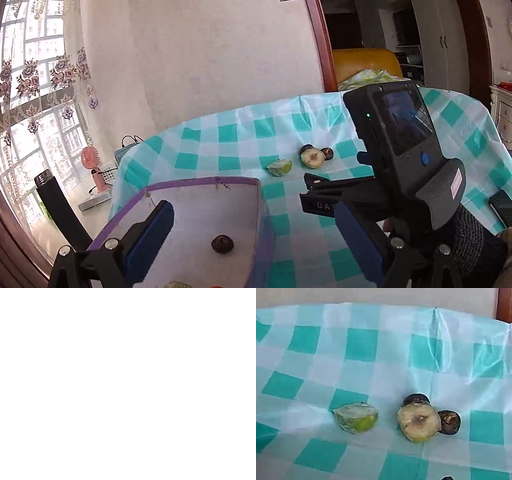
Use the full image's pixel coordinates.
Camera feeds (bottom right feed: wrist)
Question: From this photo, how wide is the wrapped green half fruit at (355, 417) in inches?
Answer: approx. 2.4 in

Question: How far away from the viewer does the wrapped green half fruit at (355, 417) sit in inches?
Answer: approx. 13.8 in

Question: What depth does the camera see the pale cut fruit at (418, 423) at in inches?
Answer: approx. 13.6 in

